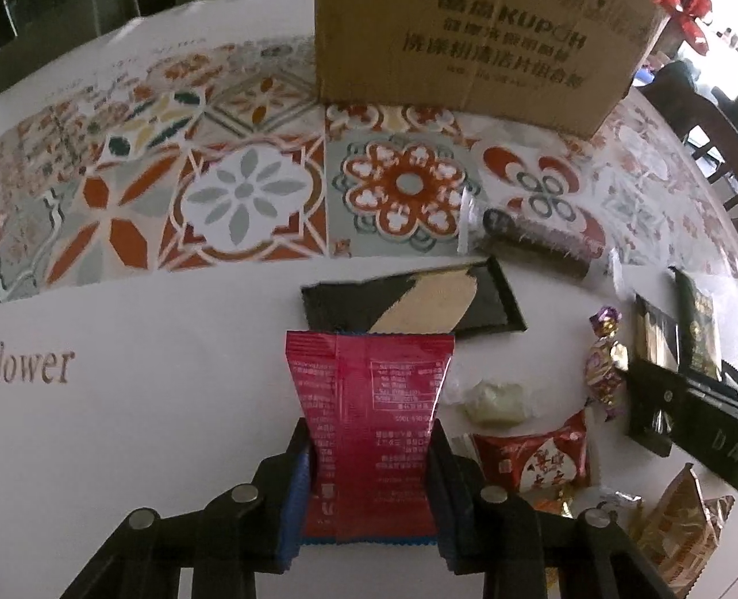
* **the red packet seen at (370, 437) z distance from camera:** 9.5 cm.
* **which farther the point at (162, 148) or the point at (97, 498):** The point at (162, 148).
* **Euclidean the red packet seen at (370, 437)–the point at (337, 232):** 10.3 cm.
